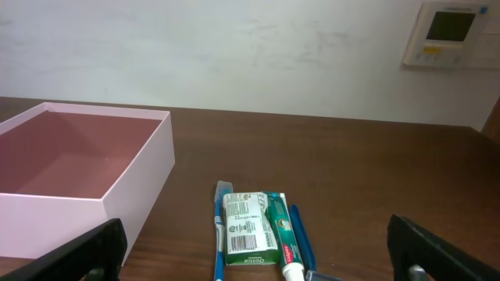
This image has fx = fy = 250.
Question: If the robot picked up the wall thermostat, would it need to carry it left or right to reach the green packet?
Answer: left

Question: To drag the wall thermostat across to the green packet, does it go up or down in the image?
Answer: down

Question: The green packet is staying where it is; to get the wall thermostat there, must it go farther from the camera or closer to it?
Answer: closer

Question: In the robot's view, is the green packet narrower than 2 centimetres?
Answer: no

